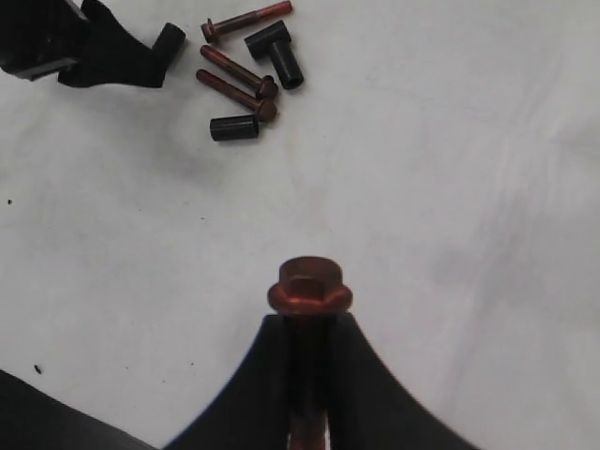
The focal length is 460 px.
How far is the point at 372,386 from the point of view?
8.4cm

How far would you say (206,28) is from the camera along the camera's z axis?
0.366 meters

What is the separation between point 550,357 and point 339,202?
6.72 inches

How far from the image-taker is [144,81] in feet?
1.003

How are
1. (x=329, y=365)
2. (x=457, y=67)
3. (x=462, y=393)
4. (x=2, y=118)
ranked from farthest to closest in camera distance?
1. (x=2, y=118)
2. (x=457, y=67)
3. (x=462, y=393)
4. (x=329, y=365)

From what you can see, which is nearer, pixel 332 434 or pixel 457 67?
pixel 332 434

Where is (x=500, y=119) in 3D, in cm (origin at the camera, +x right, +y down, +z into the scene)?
(14.0, -6.2, 33.6)

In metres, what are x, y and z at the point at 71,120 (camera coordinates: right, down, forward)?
(-0.191, -0.070, 0.382)

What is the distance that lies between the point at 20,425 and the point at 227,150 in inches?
9.80

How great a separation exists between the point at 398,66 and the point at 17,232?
325 millimetres

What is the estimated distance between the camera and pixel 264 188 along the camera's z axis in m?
0.349

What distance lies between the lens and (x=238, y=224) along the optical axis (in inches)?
13.63

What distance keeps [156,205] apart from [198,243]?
0.046 m

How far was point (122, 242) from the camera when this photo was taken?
1.166ft

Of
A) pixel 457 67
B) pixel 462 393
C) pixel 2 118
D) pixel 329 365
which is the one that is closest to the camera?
pixel 329 365

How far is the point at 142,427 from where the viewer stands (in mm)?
327

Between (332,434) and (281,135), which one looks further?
(281,135)

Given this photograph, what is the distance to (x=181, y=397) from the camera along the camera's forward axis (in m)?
0.328

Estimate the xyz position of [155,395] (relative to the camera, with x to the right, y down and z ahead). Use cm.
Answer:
(-10.6, 13.4, 33.1)

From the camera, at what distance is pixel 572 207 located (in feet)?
1.042

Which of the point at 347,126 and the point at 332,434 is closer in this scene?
the point at 332,434

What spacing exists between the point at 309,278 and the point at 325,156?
0.819 ft

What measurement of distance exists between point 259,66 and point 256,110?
0.144 ft
